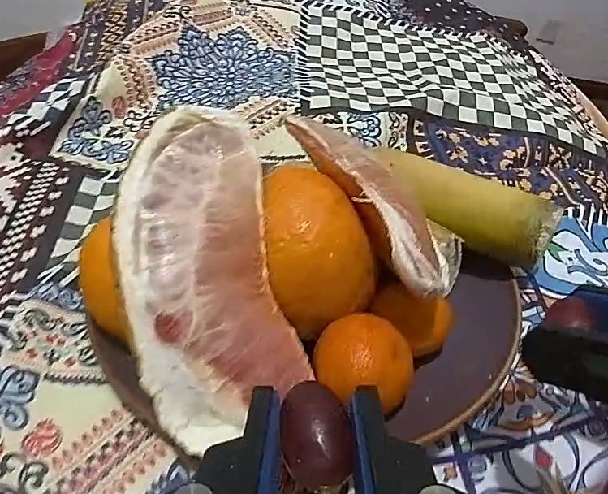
Query: Where along the depth axis is the point at (557, 483), counting from the camera? No need to be exact.
Result: About 16 cm.
Query: Report the depth value at the point at (196, 102). No need to be exact.
Result: About 36 cm.
Query: distance camera the point at (49, 11)
No need to be exact.
Result: About 118 cm.
Query: Between the point at (366, 491) and the point at (340, 103), which is at greater depth?
Result: The point at (340, 103).
